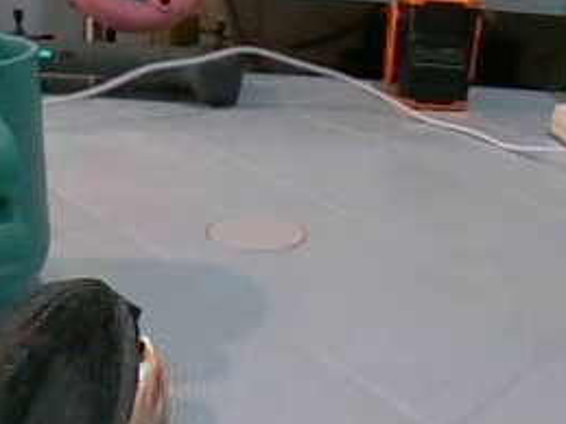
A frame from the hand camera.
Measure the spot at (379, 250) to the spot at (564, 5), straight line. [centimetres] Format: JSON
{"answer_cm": 42.0}
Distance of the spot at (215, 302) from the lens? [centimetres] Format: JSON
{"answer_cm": 35.7}
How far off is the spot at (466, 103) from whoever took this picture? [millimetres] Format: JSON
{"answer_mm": 693}
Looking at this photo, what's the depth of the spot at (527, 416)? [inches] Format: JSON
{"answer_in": 11.3}
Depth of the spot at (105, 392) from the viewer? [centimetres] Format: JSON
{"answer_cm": 8.9}
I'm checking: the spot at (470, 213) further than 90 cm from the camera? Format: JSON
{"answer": false}
